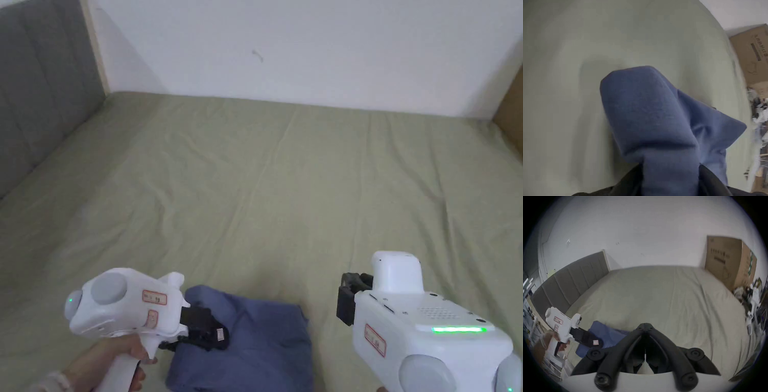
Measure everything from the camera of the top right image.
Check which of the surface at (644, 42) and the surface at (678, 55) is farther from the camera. the surface at (678, 55)
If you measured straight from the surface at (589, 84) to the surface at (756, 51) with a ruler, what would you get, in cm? 117.0 centimetres
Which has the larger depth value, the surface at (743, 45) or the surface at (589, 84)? the surface at (743, 45)
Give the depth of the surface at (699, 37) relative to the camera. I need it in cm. 24.8 centimetres
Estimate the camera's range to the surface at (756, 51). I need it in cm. 55.9 centimetres
